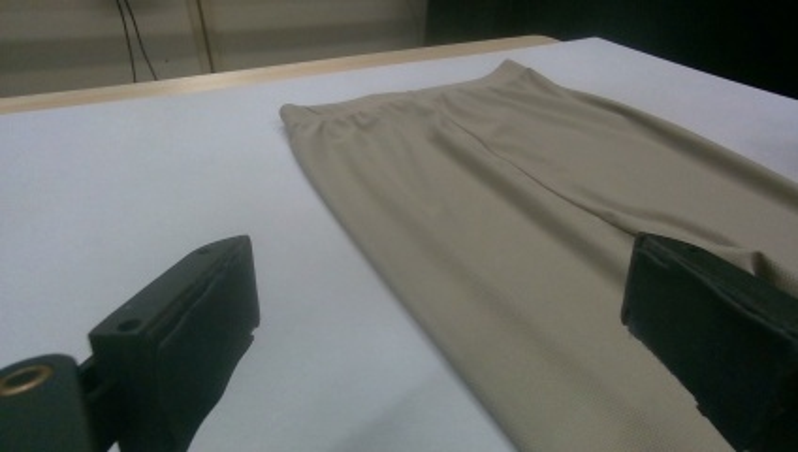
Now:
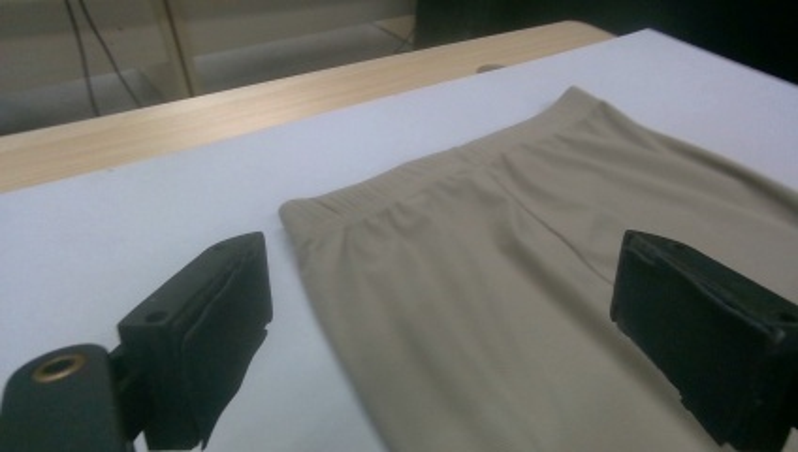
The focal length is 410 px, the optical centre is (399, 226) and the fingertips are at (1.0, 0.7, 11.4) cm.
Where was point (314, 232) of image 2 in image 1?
[301, 120]
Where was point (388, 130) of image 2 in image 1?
[362, 80]
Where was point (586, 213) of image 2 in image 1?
[495, 123]
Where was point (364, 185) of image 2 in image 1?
[339, 103]
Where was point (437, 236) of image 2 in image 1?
[384, 129]
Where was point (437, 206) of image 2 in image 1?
[387, 114]
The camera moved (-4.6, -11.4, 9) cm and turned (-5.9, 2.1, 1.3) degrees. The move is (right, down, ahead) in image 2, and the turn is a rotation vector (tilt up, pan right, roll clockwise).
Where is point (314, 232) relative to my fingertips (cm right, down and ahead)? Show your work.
In image 1: (301, 120)
Lens distortion: small
With the camera's turn undone = (301, 120) rotated by (5.9, -2.1, -1.3) degrees = (278, 75)
Parallax in y = 75 - 232 = -157 px
Pixels from centre = 75 - 226 = -151 px
Depth = (focal length * move down - pixels from centre * move ahead) / parallax = (410 * (-11.4) - (-151) * 9) / (-157) = (-4674 - (-1359)) / (-157) = -3315 / (-157) = 21.1 cm
Right of the camera = (x - centre x) * depth / focal length = (314 - 399) * 21.1 / 410 = -4.4 cm
Down from the camera = (y - centre y) * depth / focal length = (232 - 226) * 21.1 / 410 = 0.3 cm
From the fingertips = (right, down, depth) - fingertips = (-4.4, 0.3, 21.1) - (1.0, 0.7, 11.4) = (-5.4, -0.4, 9.7) cm
If I closed now, would that point be between the fingertips? no
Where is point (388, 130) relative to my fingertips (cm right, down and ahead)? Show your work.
In image 1: (362, 80)
Lens distortion: small
With the camera's turn undone = (362, 80) rotated by (5.9, -2.1, -1.3) degrees = (341, 31)
Parallax in y = 31 - 130 = -99 px
Pixels from centre = 31 - 226 = -195 px
Depth = (focal length * move down - pixels from centre * move ahead) / parallax = (410 * (-11.4) - (-195) * 9) / (-99) = (-4674 - (-1755)) / (-99) = -2919 / (-99) = 29.5 cm
Right of the camera = (x - centre x) * depth / focal length = (388 - 399) * 29.5 / 410 = -0.8 cm
Down from the camera = (y - centre y) * depth / focal length = (130 - 226) * 29.5 / 410 = -6.9 cm
From the fingertips = (right, down, depth) - fingertips = (-0.8, -6.9, 29.5) - (1.0, 0.7, 11.4) = (-1.8, -7.6, 18.1) cm
If I closed now, would that point be between the fingertips? no
